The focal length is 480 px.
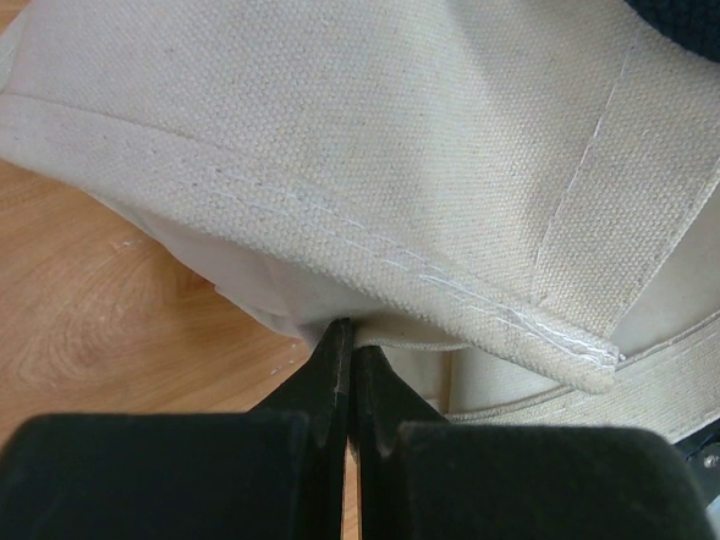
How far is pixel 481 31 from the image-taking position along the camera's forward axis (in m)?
0.099

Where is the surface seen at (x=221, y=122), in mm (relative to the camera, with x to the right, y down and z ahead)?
(-23, -24, 78)

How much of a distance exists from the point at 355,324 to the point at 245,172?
6.5 centimetres

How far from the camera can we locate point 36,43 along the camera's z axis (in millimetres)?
93

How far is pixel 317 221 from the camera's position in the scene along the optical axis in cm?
7.8

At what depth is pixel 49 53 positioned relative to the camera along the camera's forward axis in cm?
9.0

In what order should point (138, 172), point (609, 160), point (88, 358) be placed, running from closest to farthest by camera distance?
point (138, 172) < point (609, 160) < point (88, 358)

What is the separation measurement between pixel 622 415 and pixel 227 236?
143 millimetres

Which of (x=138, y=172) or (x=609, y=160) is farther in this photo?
(x=609, y=160)

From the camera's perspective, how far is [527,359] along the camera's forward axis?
0.098 meters

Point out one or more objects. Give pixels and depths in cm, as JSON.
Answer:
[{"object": "canvas bag", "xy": [360, 116], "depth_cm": 8.3}]

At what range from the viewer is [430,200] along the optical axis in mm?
90

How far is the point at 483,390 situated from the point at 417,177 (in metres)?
0.096

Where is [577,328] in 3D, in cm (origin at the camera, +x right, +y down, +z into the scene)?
(4.7, 1.3, 10.3)

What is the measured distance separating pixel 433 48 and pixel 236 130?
42mm

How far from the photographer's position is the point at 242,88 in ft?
0.258

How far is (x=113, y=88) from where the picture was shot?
0.273ft
